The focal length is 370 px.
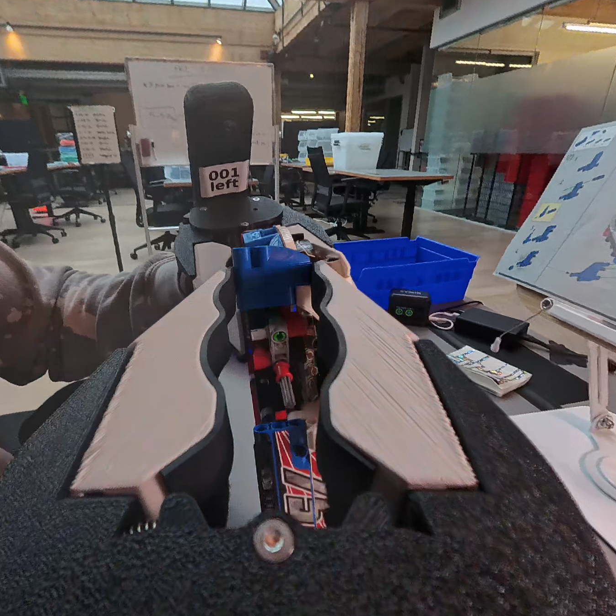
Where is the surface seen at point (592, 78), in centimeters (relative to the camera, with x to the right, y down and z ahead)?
(276.1, -226.4, 385.3)

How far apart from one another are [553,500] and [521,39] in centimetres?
644.9

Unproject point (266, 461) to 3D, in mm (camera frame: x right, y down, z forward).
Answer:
(-19, 64, 155)

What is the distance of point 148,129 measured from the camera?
2.220m

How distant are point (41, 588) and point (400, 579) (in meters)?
0.046

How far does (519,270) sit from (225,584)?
1.613ft

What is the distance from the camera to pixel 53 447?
65mm

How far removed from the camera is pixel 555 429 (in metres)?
0.468

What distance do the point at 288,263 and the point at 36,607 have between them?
0.116m

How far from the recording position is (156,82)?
2.143 m

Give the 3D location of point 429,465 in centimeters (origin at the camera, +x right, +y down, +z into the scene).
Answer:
(2.1, 2.8, 6.8)

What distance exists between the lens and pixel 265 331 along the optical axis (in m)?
0.153

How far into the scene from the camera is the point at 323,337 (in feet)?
0.356

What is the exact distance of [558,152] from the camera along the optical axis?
429.8cm

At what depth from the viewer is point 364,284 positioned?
73.3 cm

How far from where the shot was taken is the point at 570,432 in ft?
1.524
